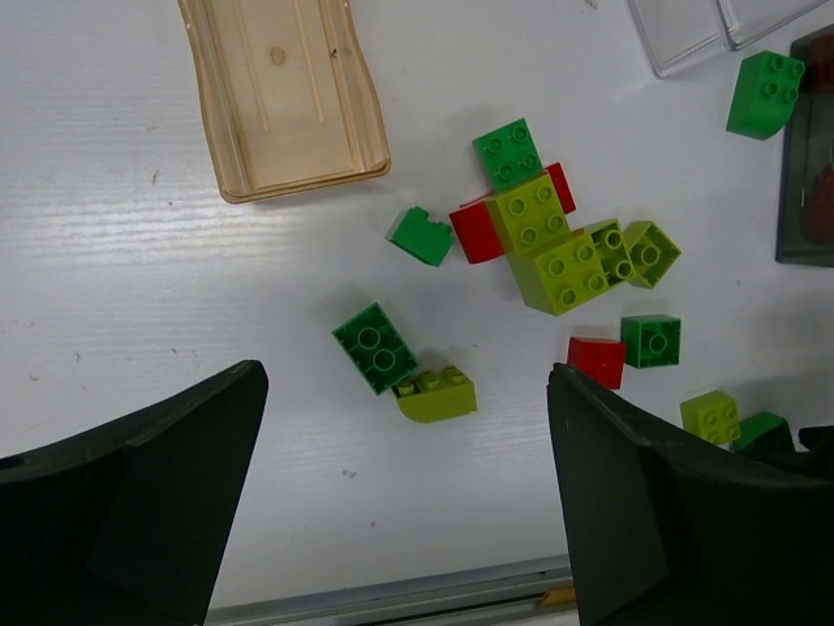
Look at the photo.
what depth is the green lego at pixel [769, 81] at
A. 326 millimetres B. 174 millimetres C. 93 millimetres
A.
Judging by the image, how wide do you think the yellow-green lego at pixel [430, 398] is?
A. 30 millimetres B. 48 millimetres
A.
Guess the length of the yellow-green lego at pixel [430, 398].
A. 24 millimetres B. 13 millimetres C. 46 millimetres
C.
